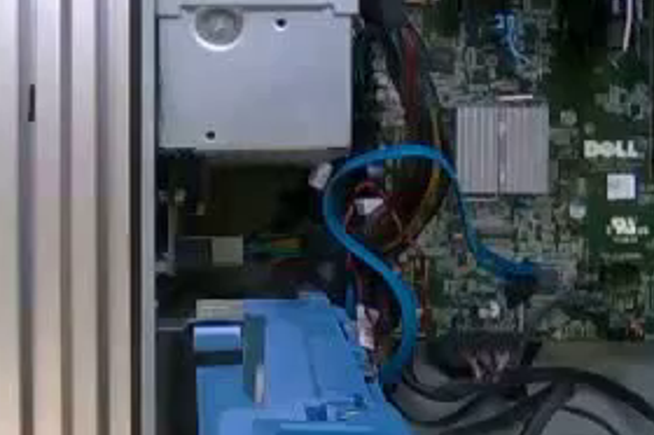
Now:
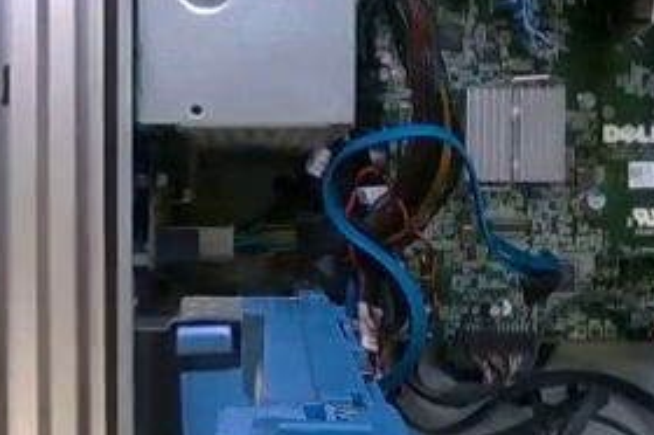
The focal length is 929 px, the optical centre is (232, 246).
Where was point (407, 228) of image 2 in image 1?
[401, 237]
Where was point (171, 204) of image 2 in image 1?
[187, 216]
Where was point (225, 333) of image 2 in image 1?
[236, 332]
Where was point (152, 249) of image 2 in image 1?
[171, 256]
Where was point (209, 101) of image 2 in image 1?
[221, 127]
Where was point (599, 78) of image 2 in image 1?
[579, 97]
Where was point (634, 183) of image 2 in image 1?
[612, 195]
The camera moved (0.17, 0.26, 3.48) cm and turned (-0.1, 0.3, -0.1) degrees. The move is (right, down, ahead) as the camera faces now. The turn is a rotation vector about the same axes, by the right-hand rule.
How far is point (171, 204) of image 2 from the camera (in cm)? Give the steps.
Match in image 1: (187, 216)
Lens distortion: small
Without the rotation = (187, 216) rotated by (0.1, -0.3, 0.1) degrees = (182, 214)
Parallax in x = 182 - 171 = 11 px
Pixels from centre = 182 - 232 = -50 px
Depth = (focal length * move right - pixels from centre * move ahead) / parallax = (929 * 0.17 - (-50) * 3.48) / 11 = (157.93 - (-174)) / 11 = 331.93 / 11 = 30.2 cm
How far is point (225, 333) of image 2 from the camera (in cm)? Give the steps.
Match in image 1: (236, 332)
Lens distortion: small
Without the rotation = (236, 332) rotated by (0.1, -0.3, 0.1) degrees = (231, 330)
Parallax in x = 231 - 225 = 6 px, too small to triangulate
Estimated depth ≈ 27.5 cm
